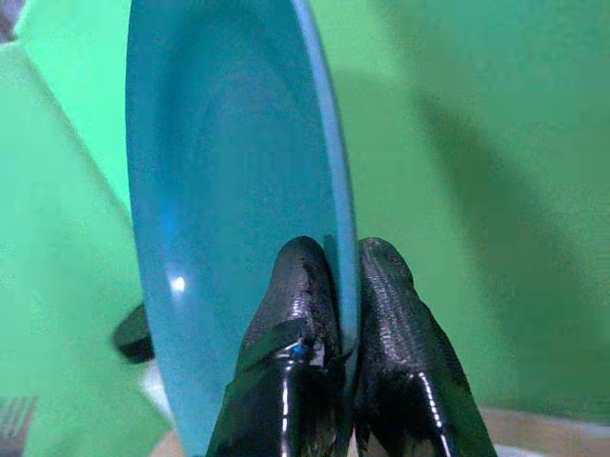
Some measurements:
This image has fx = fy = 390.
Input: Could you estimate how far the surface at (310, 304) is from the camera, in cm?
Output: 6.6
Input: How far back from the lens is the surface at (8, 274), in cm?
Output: 40.7
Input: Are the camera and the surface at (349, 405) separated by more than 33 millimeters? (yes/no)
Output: Yes.
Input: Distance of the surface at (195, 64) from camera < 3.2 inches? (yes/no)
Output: No.
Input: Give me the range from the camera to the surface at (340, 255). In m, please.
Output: 0.067
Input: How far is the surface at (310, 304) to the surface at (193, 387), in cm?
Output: 16.8
